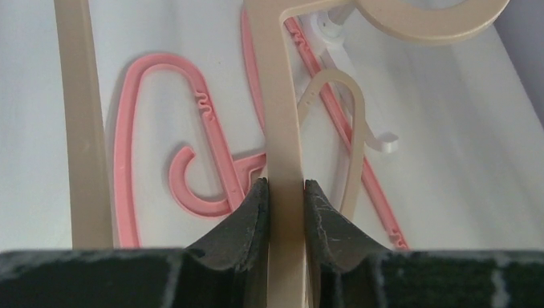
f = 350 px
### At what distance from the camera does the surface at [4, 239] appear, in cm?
26.7 cm

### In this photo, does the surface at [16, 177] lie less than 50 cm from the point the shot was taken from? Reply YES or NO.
YES

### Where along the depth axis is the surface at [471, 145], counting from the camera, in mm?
540 mm

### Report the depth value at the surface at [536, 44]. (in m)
0.700 m

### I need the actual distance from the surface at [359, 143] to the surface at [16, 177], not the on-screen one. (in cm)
34.6 cm

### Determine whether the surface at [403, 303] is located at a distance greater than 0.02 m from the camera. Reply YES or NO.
YES

